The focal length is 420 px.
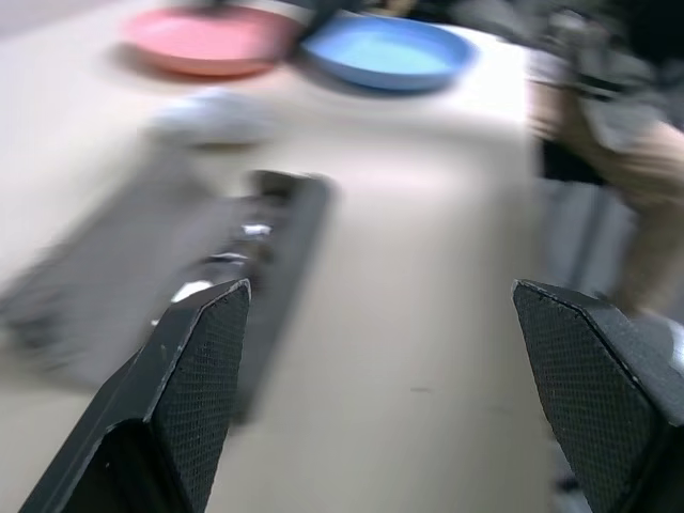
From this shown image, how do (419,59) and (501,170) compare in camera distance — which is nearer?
(501,170)

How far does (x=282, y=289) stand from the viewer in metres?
0.232

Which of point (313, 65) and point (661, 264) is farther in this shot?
point (661, 264)

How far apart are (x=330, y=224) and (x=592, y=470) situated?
22.0cm

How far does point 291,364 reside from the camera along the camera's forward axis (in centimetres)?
19.9

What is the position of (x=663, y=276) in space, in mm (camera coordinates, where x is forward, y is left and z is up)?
(1021, -788, -41)

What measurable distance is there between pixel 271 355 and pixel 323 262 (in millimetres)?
69

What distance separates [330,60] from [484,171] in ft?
0.685

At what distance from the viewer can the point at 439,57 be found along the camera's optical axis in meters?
0.521

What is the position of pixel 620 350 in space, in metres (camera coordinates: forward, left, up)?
(0.065, -0.044, -0.014)

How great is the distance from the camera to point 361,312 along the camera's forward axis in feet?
0.739

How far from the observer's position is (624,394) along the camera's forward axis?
0.203 feet

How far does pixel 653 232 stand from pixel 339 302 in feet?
3.509

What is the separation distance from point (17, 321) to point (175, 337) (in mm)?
168

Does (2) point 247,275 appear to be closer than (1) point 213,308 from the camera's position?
No

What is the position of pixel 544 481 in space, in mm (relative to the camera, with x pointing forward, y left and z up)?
(166, -81, -89)

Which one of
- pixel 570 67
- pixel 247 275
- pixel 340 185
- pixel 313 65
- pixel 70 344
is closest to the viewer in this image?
pixel 70 344

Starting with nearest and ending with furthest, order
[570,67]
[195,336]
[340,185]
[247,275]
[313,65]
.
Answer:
[195,336] < [247,275] < [340,185] < [313,65] < [570,67]

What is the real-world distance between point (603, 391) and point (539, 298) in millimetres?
27

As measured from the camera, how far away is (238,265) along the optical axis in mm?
243

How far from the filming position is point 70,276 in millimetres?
184

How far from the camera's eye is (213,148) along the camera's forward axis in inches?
13.40

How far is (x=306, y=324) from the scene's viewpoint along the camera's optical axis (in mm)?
217
